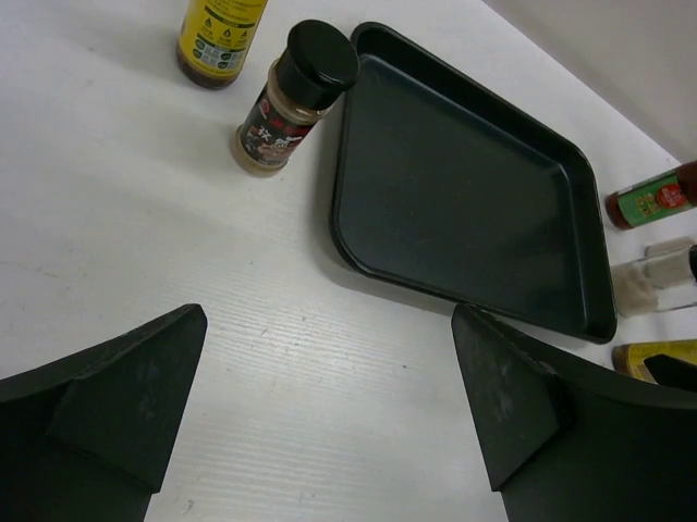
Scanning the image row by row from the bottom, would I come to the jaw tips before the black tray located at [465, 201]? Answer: Yes.
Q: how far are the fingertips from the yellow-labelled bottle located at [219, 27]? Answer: 19.6 centimeters.
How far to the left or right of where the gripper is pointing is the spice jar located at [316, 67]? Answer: Left: 0.7 centimeters.
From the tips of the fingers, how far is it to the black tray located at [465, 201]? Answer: 28.6 centimeters.
